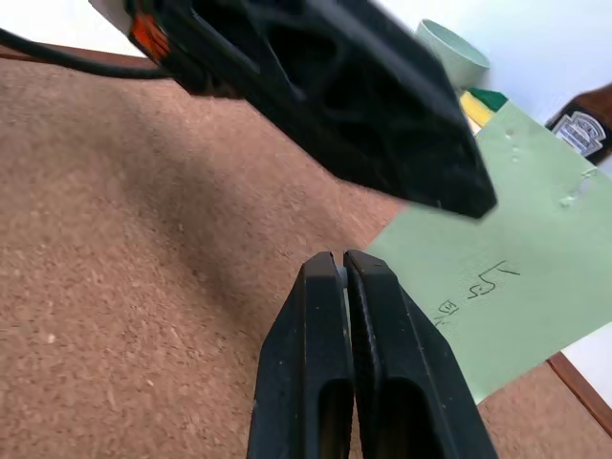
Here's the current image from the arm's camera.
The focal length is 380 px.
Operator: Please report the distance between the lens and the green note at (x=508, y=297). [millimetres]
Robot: Around 119 millimetres
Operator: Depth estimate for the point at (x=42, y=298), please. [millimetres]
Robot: Around 129 millimetres
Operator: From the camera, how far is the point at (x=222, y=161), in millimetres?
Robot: Around 220 millimetres
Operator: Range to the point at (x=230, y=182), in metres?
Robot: Around 0.210 metres
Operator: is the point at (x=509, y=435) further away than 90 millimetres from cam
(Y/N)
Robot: Y
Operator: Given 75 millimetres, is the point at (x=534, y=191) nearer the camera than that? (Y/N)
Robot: N
